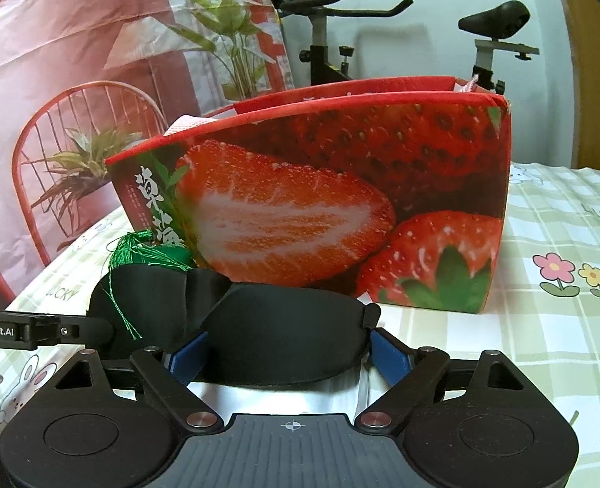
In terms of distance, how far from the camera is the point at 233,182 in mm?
180

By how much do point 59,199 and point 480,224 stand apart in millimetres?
725

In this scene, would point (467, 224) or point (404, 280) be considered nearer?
point (467, 224)

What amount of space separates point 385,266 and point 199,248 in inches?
5.79

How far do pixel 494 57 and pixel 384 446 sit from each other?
4.158 feet

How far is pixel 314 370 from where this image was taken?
0.417 ft

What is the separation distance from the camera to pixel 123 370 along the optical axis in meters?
0.07

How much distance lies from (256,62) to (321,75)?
279 millimetres

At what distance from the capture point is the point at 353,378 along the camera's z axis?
0.441 feet

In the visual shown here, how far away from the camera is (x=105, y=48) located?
1.543ft

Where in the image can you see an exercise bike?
(490, 30)

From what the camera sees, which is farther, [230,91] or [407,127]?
[230,91]

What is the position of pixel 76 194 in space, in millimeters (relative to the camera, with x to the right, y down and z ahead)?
(-502, -121, 521)

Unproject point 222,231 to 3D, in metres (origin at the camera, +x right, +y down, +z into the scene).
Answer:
(-0.056, -0.009, 0.211)

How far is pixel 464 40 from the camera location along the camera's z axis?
2.632 ft

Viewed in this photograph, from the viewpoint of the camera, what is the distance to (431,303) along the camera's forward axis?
0.17m

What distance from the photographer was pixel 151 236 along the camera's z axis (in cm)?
25.0

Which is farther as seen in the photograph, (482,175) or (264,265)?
(264,265)
